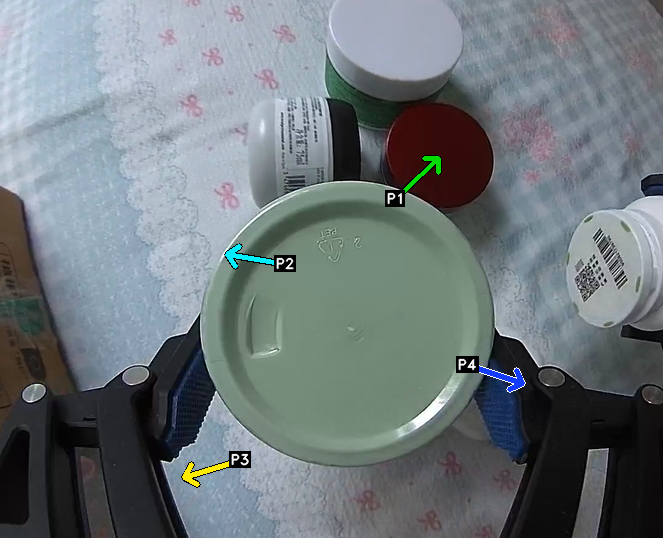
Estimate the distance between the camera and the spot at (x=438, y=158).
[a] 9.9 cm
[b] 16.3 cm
b
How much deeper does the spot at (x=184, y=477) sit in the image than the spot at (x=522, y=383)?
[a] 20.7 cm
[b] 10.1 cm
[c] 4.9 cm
b
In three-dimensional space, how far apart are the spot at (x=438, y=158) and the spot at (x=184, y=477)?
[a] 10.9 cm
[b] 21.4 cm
b
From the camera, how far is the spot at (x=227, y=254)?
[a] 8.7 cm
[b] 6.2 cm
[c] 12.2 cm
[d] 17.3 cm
a
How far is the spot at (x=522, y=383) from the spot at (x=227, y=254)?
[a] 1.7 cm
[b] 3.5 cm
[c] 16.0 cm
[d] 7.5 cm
d
